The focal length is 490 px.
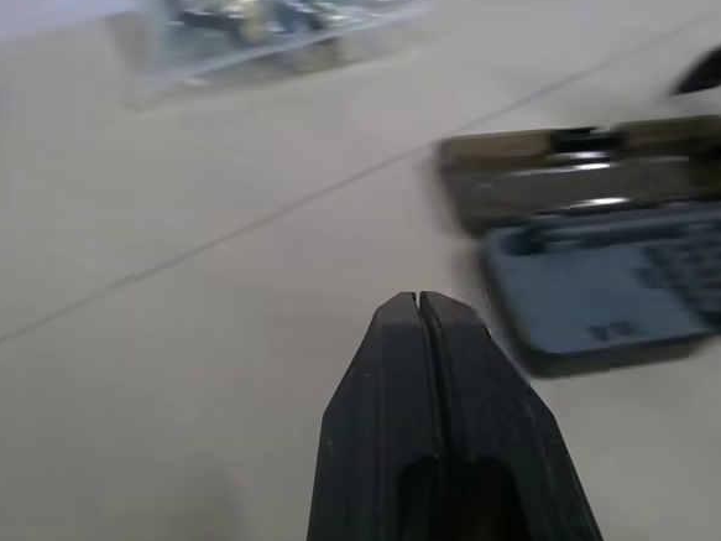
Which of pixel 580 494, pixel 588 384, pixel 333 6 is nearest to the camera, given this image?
pixel 580 494

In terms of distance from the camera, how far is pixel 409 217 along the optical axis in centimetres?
26.2

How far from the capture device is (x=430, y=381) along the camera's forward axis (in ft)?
0.22

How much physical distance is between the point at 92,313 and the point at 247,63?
226 millimetres

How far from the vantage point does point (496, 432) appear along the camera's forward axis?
0.197 ft

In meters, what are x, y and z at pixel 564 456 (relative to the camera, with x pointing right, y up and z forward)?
(0.025, -0.023, 0.060)

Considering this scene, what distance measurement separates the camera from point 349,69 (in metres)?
0.39

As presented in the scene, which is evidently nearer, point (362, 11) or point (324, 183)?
point (324, 183)

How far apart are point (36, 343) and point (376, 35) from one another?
0.33 meters

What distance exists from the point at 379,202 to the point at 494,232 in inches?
2.73

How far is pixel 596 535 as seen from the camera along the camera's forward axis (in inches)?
2.10

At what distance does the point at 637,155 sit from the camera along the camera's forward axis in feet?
0.95

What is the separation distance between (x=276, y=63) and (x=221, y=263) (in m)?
0.20

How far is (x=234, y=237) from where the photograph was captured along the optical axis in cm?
25.7

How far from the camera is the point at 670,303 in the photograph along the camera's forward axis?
7.93 inches

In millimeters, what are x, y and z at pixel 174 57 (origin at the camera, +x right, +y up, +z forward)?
(-134, 154, 354)

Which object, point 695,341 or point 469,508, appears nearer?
point 469,508

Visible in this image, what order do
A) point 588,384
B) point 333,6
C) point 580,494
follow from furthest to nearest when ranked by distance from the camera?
point 333,6
point 588,384
point 580,494

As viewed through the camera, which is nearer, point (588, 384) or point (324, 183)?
point (588, 384)

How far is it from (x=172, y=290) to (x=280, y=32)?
0.23 m

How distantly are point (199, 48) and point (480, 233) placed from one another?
25.2 centimetres

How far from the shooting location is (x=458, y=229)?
0.26 metres

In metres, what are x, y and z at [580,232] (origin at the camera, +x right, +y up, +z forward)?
(0.101, 0.018, 0.222)
